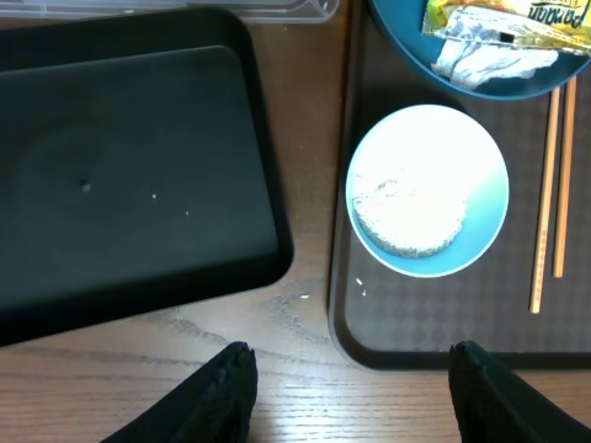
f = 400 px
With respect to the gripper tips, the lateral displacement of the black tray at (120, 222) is 0.163 metres to the left.
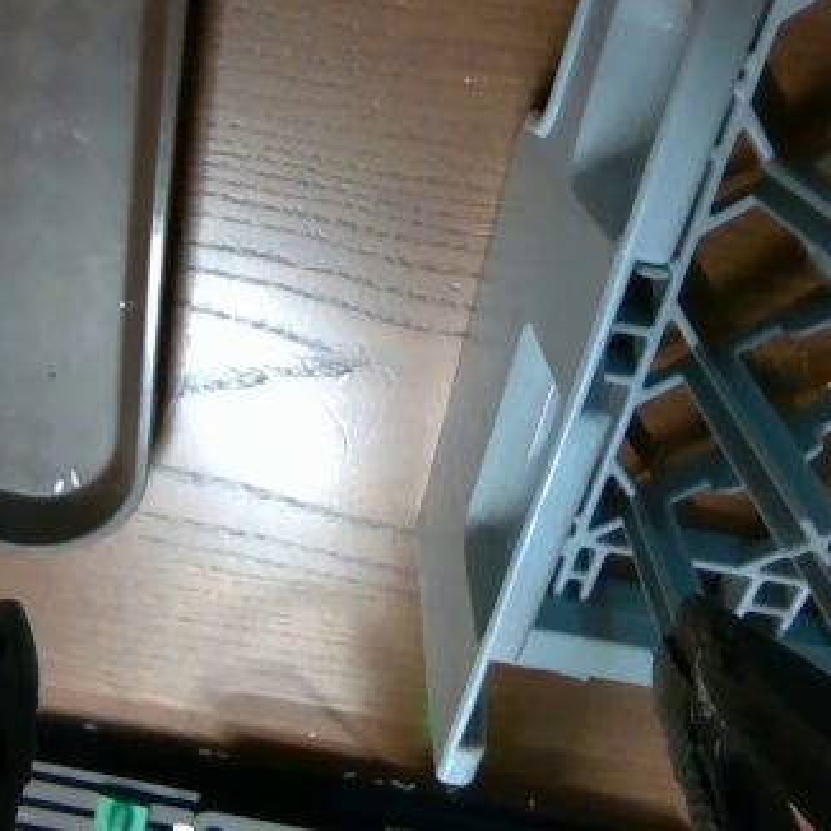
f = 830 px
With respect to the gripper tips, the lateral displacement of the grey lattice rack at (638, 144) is 0.050 metres to the right.
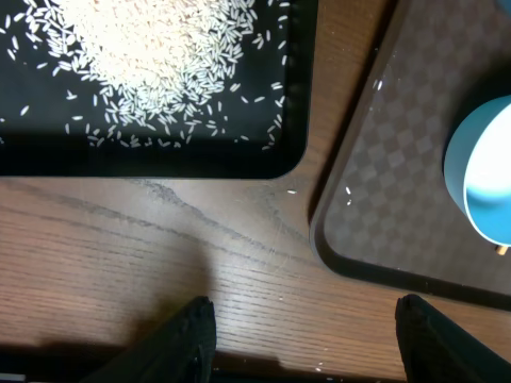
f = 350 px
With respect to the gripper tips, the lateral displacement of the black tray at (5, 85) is 0.176 metres to the left.
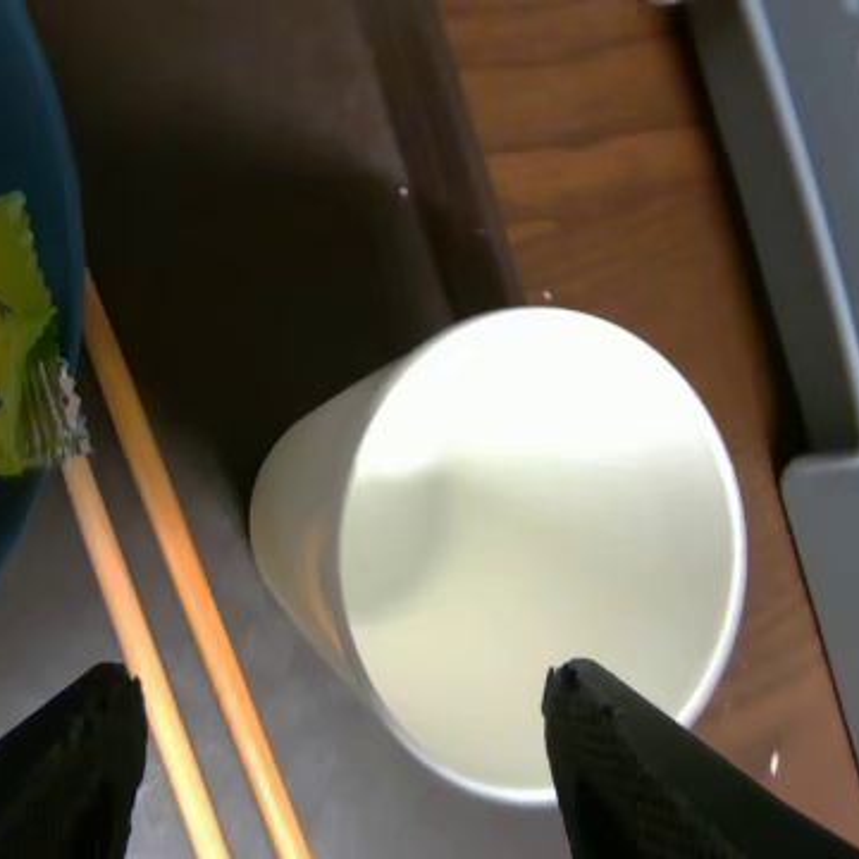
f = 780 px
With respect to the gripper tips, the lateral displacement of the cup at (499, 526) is 0.036 metres to the right.
